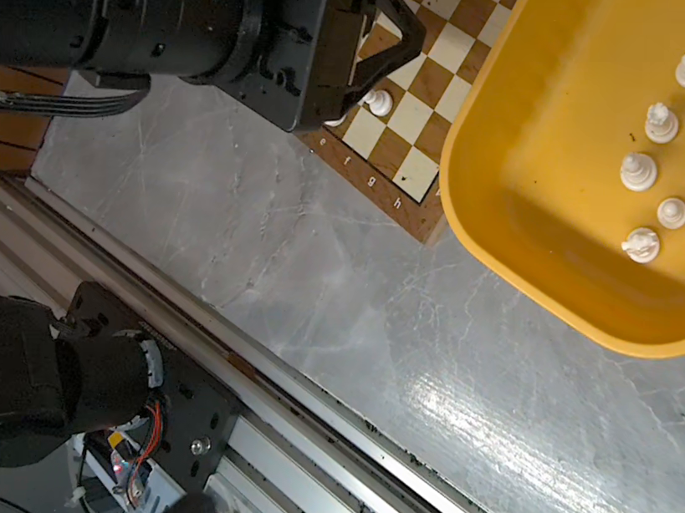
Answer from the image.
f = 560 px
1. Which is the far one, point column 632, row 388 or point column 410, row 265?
Point column 410, row 265.
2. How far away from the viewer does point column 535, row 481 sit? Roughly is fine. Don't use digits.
Three hundred fifteen millimetres.
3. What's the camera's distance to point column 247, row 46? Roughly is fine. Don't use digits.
Two hundred nine millimetres.
